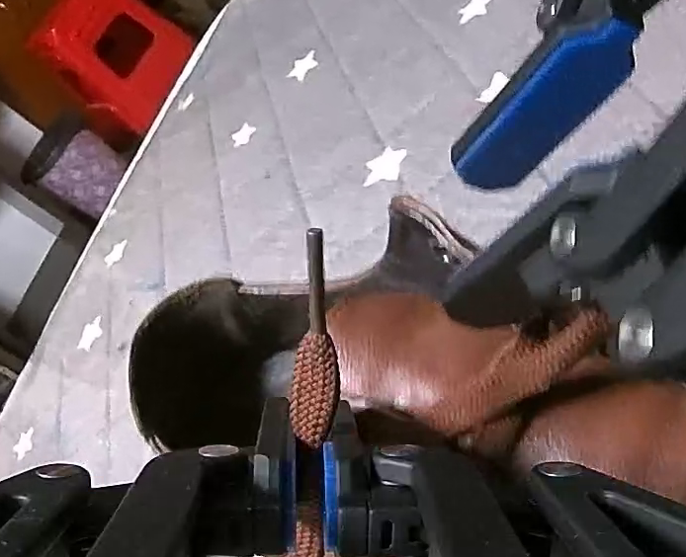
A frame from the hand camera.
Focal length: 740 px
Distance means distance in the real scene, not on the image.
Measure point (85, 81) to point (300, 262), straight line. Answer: Measured in 3D, the distance from point (85, 81) to point (300, 262) is 1.90 meters.
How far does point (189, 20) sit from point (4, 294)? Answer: From point (4, 294) to point (189, 20) it is 1.04 meters.
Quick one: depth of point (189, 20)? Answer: In this image, the depth of point (189, 20) is roughly 2.16 meters.
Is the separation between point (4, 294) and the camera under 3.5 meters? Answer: Yep.
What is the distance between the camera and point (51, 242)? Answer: The camera's distance to point (51, 242) comes out to 2.21 meters.
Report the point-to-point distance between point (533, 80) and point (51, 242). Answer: Measured point to point, point (533, 80) and point (51, 242) are 2.29 meters apart.
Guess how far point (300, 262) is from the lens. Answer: The estimated depth of point (300, 262) from the camera is 0.36 meters.
